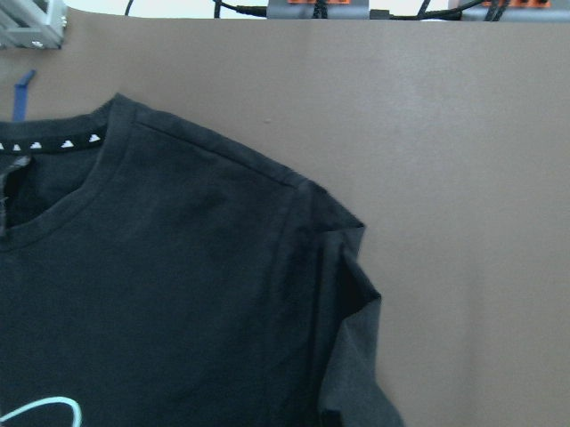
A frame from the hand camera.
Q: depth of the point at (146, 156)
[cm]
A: 28.4 cm
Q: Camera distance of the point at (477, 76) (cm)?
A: 27.8 cm
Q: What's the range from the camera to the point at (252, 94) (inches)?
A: 11.4 in
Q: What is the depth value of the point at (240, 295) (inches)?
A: 10.3 in
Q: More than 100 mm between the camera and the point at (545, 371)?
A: yes
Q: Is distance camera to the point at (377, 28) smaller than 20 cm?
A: no
